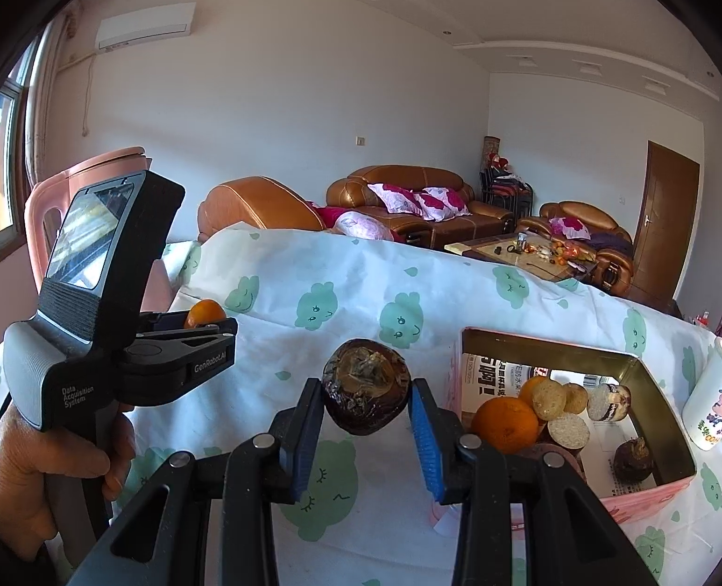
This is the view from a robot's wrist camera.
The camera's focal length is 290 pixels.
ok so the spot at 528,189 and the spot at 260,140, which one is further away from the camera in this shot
That would be the spot at 528,189.
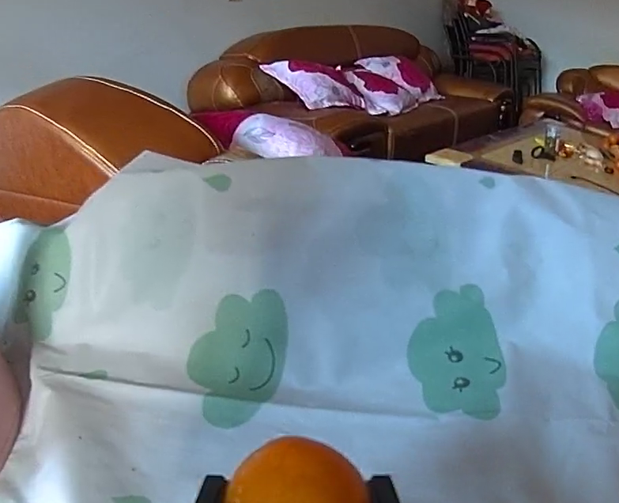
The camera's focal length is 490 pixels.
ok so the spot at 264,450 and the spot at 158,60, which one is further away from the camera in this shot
That would be the spot at 158,60.
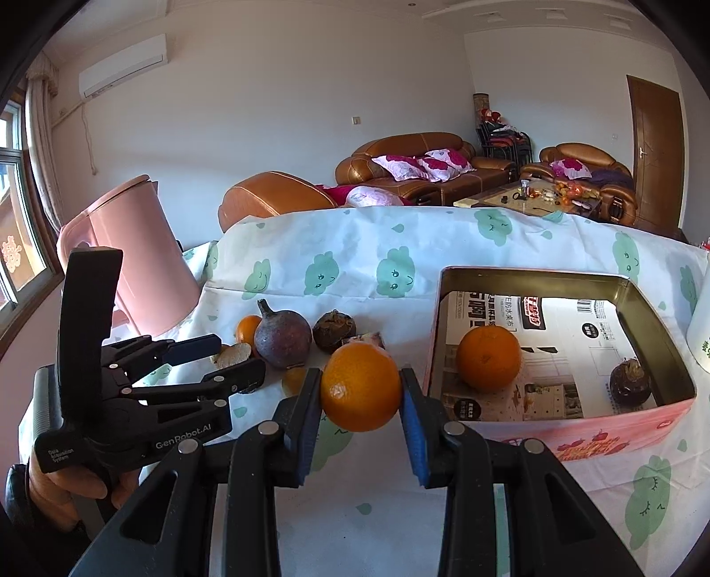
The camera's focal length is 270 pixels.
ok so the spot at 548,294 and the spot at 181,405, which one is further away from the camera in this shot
That would be the spot at 548,294.
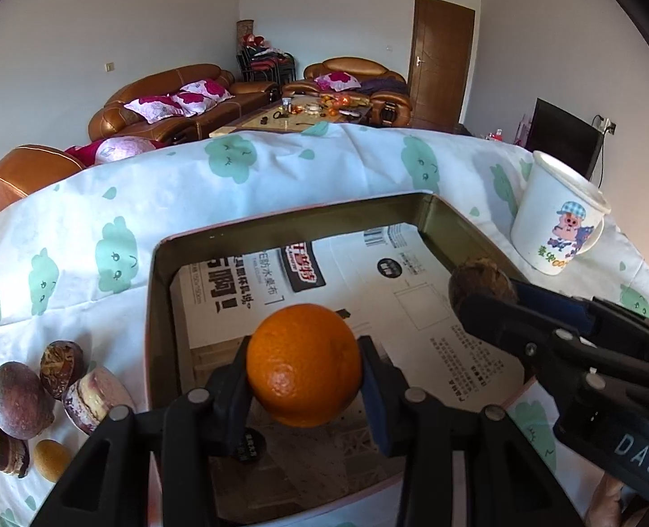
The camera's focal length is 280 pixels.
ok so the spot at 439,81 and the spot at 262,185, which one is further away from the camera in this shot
That would be the spot at 439,81.
